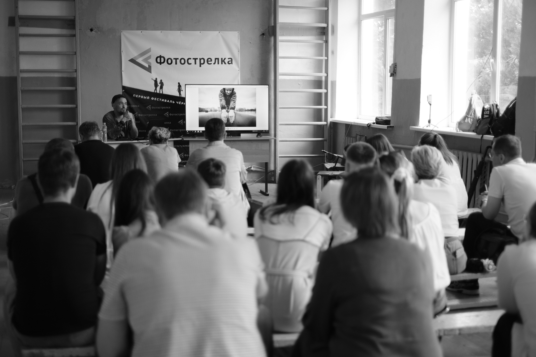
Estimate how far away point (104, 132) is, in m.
9.764
